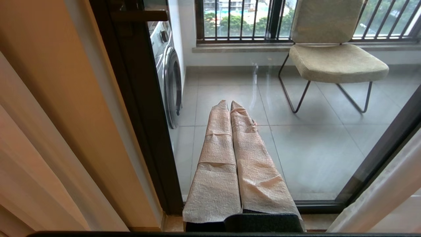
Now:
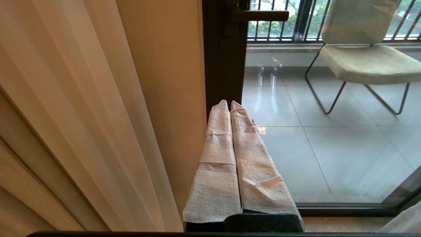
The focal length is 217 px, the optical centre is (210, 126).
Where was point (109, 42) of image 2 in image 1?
out of view
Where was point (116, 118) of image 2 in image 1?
out of view
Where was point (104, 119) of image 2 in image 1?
out of view
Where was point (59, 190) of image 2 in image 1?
out of view
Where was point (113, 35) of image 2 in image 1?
out of view
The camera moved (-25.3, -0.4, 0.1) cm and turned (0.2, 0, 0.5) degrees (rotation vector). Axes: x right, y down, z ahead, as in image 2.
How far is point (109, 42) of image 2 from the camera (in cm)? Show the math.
In image 1: out of view, so can't triangulate
Estimated depth ≈ 36.4 cm
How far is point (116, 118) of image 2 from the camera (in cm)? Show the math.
In image 1: out of view, so can't triangulate
Estimated depth ≈ 43.5 cm
